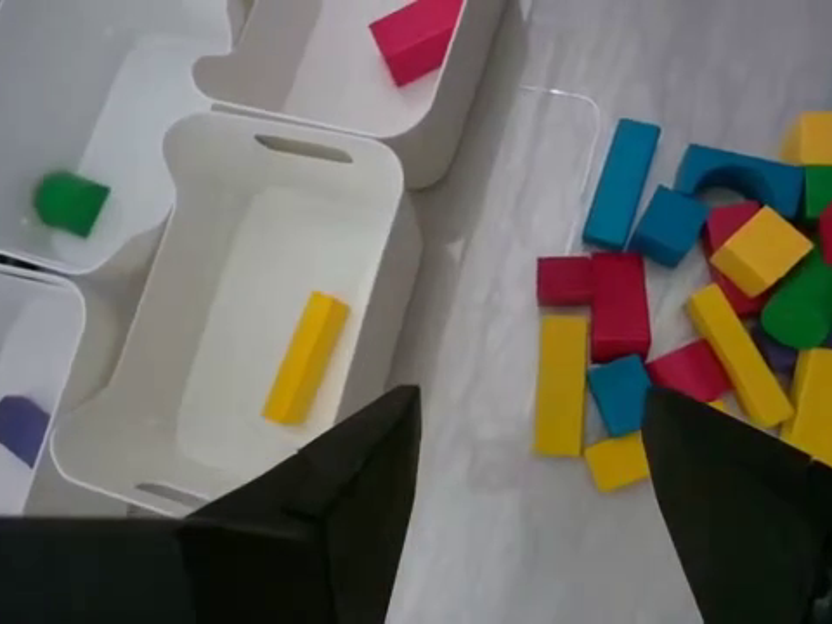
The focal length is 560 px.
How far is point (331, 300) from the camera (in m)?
0.318
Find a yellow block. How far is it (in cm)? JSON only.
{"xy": [323, 319], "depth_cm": 31.7}
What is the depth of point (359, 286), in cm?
34.4
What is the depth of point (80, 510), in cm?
29.8
